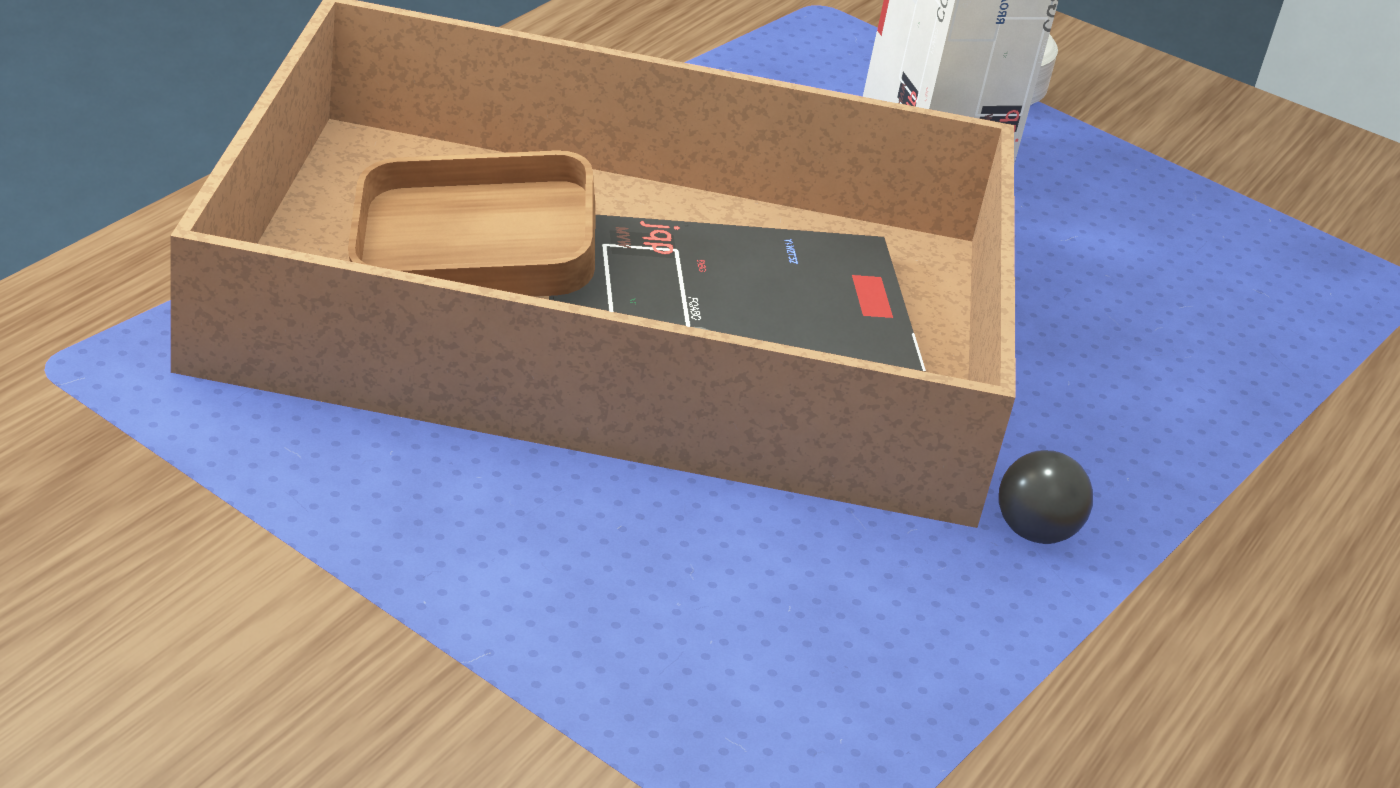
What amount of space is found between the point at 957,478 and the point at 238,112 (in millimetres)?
1742

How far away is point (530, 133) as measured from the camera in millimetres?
1163

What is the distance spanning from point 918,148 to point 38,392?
48.0cm

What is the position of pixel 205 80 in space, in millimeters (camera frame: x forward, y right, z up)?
(2563, -606, 384)

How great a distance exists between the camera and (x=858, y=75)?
1322mm

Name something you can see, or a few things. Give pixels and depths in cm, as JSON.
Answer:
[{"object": "ball", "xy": [1045, 496], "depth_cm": 93.3}]

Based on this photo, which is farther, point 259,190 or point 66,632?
point 259,190

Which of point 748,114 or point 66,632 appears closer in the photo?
point 66,632

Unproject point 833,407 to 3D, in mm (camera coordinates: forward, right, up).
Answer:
(935, 60, -6)

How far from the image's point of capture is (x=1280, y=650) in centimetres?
92.5

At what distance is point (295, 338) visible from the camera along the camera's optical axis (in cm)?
94.9

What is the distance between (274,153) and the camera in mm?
1060

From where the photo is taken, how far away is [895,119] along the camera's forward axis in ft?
3.712

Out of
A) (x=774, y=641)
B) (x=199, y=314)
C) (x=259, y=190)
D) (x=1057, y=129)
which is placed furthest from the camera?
(x=1057, y=129)

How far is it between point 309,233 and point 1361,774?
57.2 centimetres

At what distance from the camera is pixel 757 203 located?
45.97 inches

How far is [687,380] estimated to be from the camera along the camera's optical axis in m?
0.936

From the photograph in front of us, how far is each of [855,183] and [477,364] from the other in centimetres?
30.0
